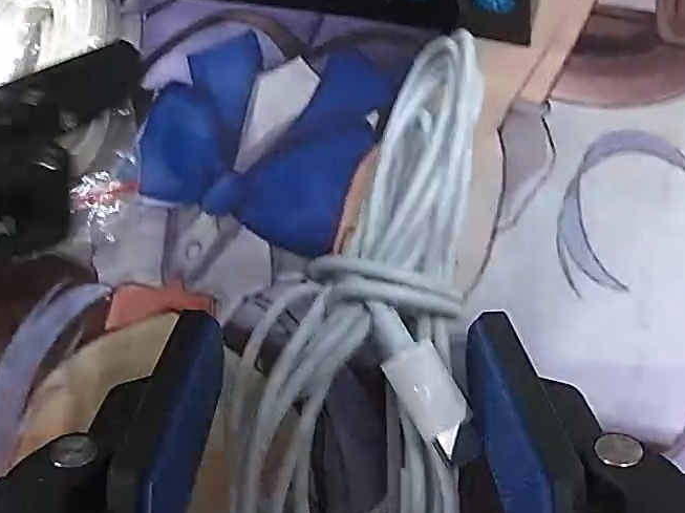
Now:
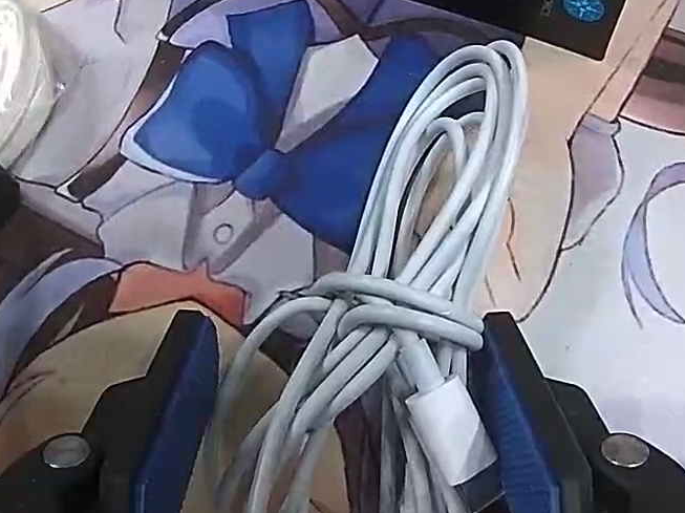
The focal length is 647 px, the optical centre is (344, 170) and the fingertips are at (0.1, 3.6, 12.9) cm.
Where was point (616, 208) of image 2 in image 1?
[548, 185]
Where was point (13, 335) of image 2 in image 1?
[28, 357]
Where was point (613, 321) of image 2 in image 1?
[551, 295]
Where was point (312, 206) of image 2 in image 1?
[268, 216]
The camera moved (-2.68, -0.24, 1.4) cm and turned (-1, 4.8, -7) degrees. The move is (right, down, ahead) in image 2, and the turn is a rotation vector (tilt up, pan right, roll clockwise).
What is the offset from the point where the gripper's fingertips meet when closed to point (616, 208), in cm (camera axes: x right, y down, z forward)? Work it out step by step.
Same point in image 1: (548, 185)
Lens distortion: too large to triangulate
Estimated depth: about 13.9 cm
Right of the camera: about 6.2 cm
Down from the camera: about 0.9 cm
Offset = (right, down, depth) - fingertips = (6.2, 0.9, 13.9) - (0.1, 3.6, 12.9) = (6.1, -2.7, 1.0) cm
Between the fingers? no
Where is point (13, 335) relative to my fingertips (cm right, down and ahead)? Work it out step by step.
Same point in image 1: (28, 357)
Lens distortion: too large to triangulate
Estimated depth: about 13.9 cm
Right of the camera: about -8.1 cm
Down from the camera: about 4.0 cm
Offset = (right, down, depth) - fingertips = (-8.1, 4.0, 13.9) - (0.1, 3.6, 12.9) = (-8.2, 0.4, 1.0) cm
Between the fingers? no
